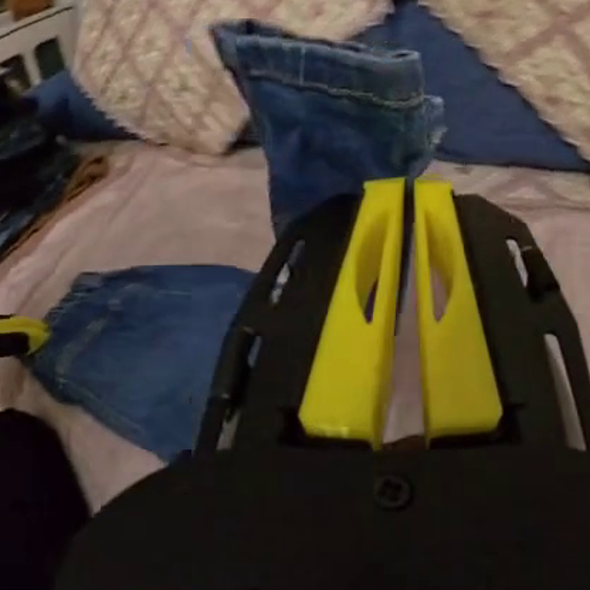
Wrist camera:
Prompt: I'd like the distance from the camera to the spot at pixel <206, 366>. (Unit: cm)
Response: 51.9 cm.

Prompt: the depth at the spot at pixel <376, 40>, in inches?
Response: 26.6 in.

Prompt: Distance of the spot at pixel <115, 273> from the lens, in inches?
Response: 27.7 in.

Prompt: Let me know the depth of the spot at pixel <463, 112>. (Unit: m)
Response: 0.607 m.

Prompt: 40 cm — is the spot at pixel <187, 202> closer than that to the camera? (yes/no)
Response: No.

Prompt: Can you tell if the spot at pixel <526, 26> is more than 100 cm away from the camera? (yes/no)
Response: No.

